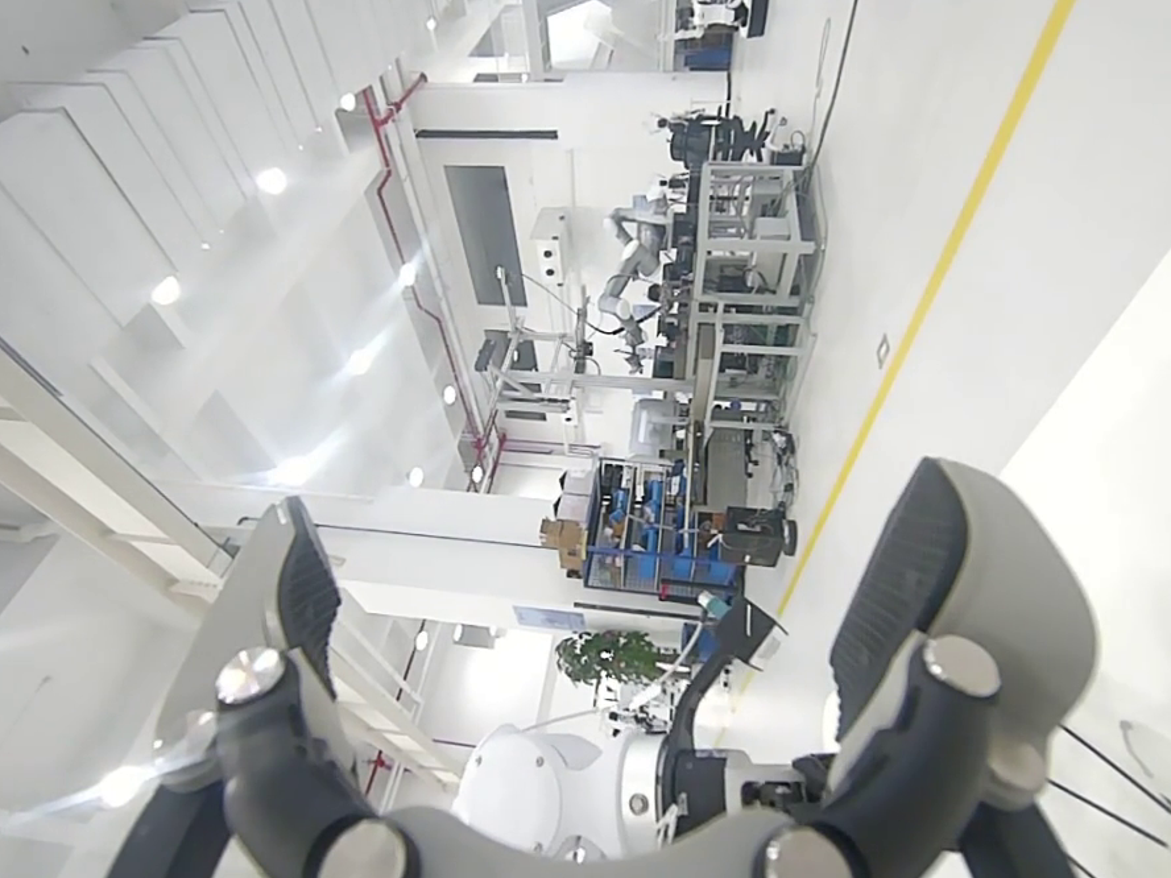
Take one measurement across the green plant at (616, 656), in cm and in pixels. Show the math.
True size ≈ 114.7 cm
Edge pixels: (555, 660), (664, 653)
Size in pixels = √((664 − 555)² + (660 − 653)²) = 109 px
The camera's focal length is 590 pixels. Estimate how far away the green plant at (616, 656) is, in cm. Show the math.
Distance = focal length × true size / size in pixels = 590 × 114.7 / 109 = 620.9 cm
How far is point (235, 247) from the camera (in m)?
5.453
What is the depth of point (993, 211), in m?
1.871
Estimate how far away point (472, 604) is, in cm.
605.7
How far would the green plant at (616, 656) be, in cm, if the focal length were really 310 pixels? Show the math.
Distance = focal length × true size / size in pixels = 310 × 114.7 / 109 = 326.2 cm
